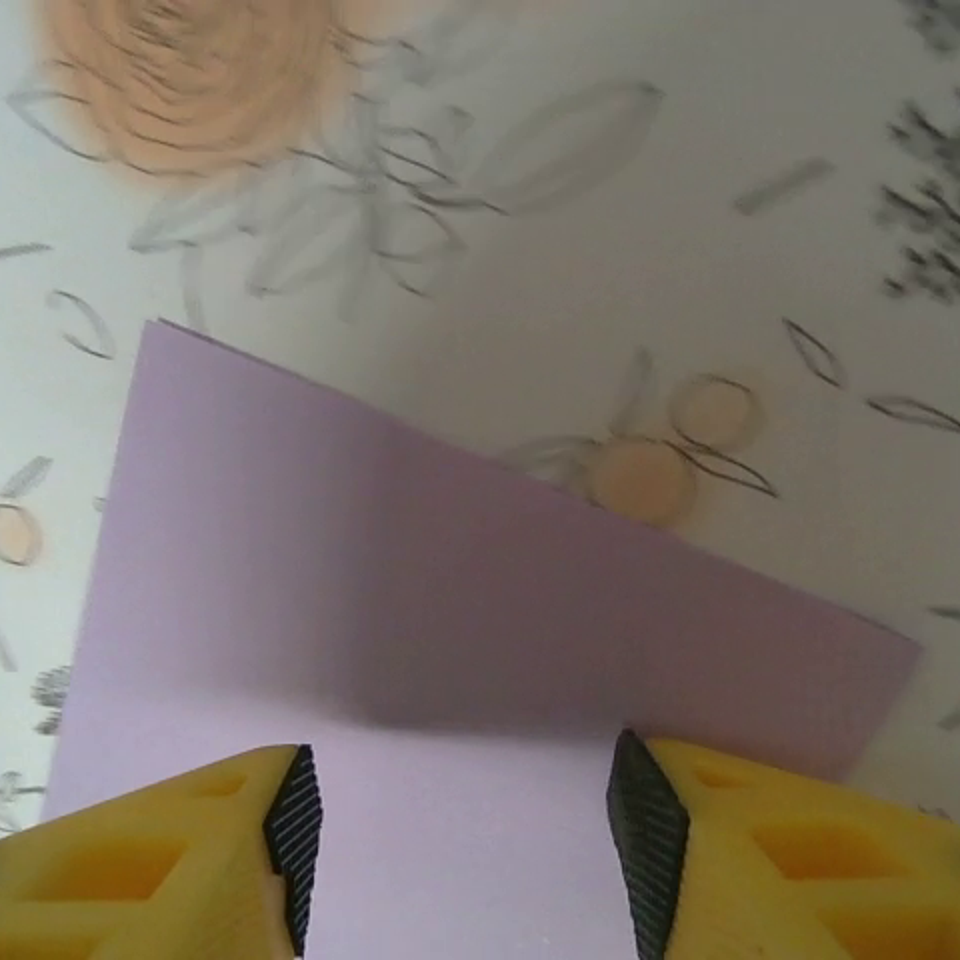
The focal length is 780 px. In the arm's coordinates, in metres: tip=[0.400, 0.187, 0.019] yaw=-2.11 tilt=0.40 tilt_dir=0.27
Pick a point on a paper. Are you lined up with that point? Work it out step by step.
Paper: pixel (415, 601)
Spot straight below the gripper: (483, 751)
Error right in the picture: about -0.008 m
Error up in the picture: about 0.020 m
Picture right, in the arm's axes = (cos(yaw), sin(yaw)) = (cos(-2.11), sin(-2.11)) = (-0.513, -0.858)
Picture up, in the arm's axes = (-sin(yaw), cos(yaw)) = (0.858, -0.513)
Move = error right * picture right + error up * picture up = -0.008 * (-0.513, -0.858) + 0.020 * (0.858, -0.513) = (0.021, -0.003) m
Goal = tip + move = (0.400, 0.187) + (0.021, -0.003) = (0.421, 0.184) m
Length of the move = sqrt(0.021^2 + (-0.003)^2) = 0.021 m
Lined up (within 0.02 m)? 0.021 >= 0.02, so no
